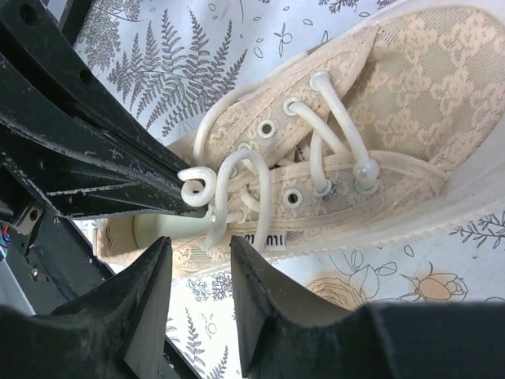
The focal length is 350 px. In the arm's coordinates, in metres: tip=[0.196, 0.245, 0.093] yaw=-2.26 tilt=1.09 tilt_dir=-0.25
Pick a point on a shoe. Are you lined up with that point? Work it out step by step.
Shoe: at (411, 161)
Where the gripper would land if lowered vertically: (293, 234)
Offset right in the image ≈ 0.073 m
Offset up in the image ≈ 0.031 m
Image right, in the arm's axes = (cos(yaw), sin(yaw)) = (cos(-2.26), sin(-2.26)) = (-0.636, -0.772)
Image up, in the arm's axes = (-sin(yaw), cos(yaw)) = (0.772, -0.636)
Move = offset right × image right + offset up × image up = 0.073 × (-0.636, -0.772) + 0.031 × (0.772, -0.636) = (-0.022, -0.076) m
New position = tip + move = (0.196, 0.245) + (-0.022, -0.076) = (0.174, 0.169) m
Distance to move = √((-0.022)² + (-0.076)²) = 0.079 m
Lined up (within 0.02 m)? 0.079 ≥ 0.02, so no
